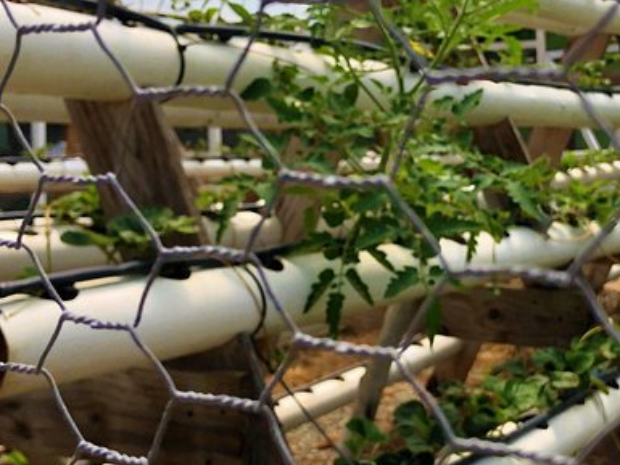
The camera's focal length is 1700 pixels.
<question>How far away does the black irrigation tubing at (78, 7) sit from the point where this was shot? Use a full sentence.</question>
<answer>The distance from the camera to the black irrigation tubing at (78, 7) is 270 cm.</answer>
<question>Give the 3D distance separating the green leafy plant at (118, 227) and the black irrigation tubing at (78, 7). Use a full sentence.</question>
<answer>The black irrigation tubing at (78, 7) lies at a distance from the green leafy plant at (118, 227) of about 35 cm.</answer>
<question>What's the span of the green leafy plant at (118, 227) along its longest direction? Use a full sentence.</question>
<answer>Lengthwise, the green leafy plant at (118, 227) comes in at around 24 cm.</answer>
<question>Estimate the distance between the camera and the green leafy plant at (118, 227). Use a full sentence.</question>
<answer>The distance from the camera to the green leafy plant at (118, 227) is 271 cm.</answer>
